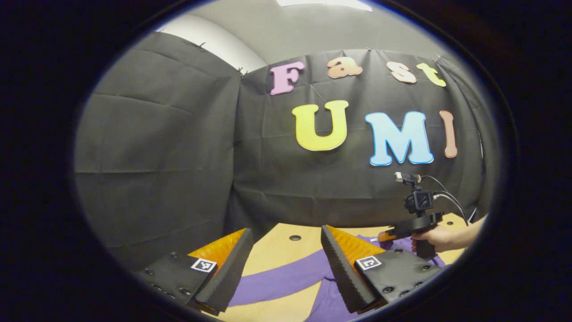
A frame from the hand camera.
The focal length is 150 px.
Range to the wooden table at 276,248 in cm? Return JSON.
Answer:
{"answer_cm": 50.6}
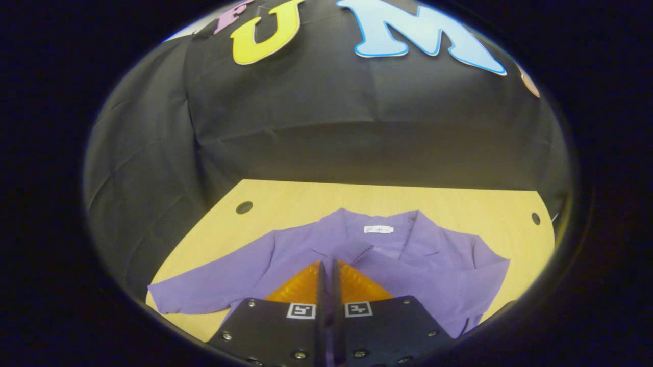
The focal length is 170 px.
Range to the small white tag at 378,230 in cm? Return JSON.
Answer:
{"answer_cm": 27.4}
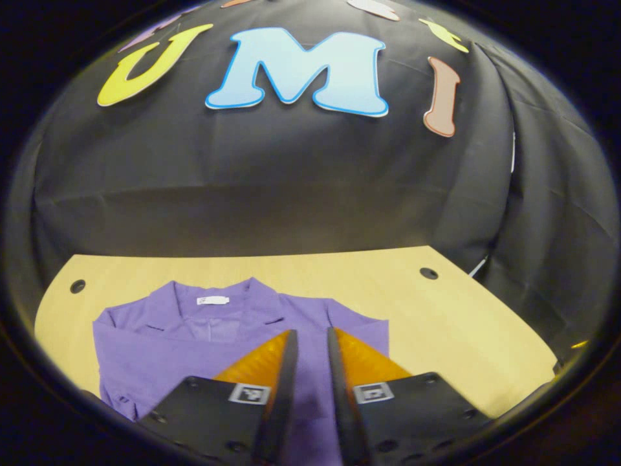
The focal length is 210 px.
Range to the garment at 202,336 in cm? Return JSON.
Answer:
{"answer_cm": 23.9}
